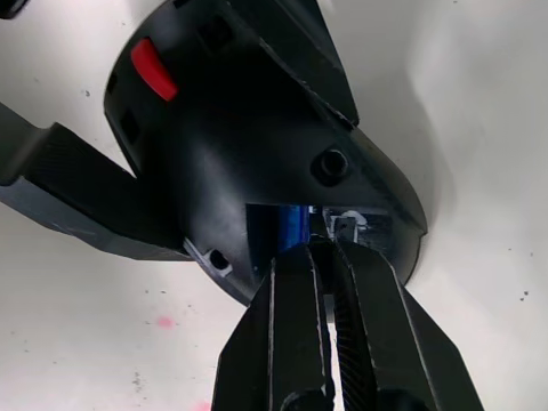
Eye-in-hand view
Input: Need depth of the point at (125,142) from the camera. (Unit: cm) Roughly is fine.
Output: roughly 13 centimeters
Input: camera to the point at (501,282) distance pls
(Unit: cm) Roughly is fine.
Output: roughly 13 centimeters
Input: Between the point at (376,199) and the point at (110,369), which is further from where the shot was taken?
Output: the point at (110,369)
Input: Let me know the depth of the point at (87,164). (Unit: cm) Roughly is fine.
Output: roughly 11 centimeters
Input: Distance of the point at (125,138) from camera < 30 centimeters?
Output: yes
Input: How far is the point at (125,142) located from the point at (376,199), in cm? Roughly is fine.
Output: roughly 7 centimeters
